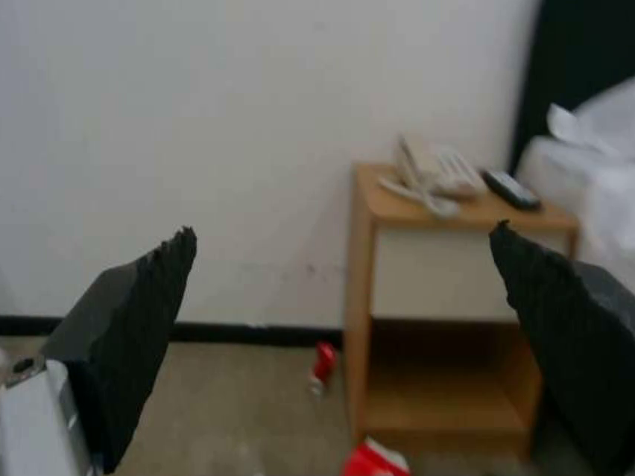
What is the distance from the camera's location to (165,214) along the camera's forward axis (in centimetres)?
101.8

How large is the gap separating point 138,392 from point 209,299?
1051 millimetres

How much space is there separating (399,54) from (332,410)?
71.7 cm

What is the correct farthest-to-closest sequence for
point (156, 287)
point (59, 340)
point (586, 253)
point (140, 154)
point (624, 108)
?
1. point (140, 154)
2. point (624, 108)
3. point (586, 253)
4. point (156, 287)
5. point (59, 340)

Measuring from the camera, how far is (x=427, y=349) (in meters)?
1.038

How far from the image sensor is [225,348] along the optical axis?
112.8cm

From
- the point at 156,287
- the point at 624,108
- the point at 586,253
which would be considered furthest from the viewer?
the point at 624,108

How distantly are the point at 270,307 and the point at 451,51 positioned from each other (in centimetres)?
72.4

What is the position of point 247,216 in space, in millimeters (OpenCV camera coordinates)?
(-195, -45, 1023)

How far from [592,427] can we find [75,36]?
3.702 feet

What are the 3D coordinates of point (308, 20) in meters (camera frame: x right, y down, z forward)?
(-0.020, -0.400, 0.890)

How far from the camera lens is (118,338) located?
0.257 ft

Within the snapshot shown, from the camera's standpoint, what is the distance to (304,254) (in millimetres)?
1056

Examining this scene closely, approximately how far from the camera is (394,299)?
0.737 meters

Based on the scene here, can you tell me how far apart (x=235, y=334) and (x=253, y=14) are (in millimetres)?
687

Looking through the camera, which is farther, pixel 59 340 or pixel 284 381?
pixel 284 381

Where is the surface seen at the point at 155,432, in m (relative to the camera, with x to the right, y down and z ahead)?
(-0.395, 0.357, 0.874)

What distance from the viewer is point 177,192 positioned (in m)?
1.003

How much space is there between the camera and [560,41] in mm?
870

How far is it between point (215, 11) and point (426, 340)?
879mm

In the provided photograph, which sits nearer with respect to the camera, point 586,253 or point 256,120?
point 586,253

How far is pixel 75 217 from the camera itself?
3.345 feet

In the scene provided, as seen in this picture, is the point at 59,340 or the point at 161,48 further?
the point at 161,48
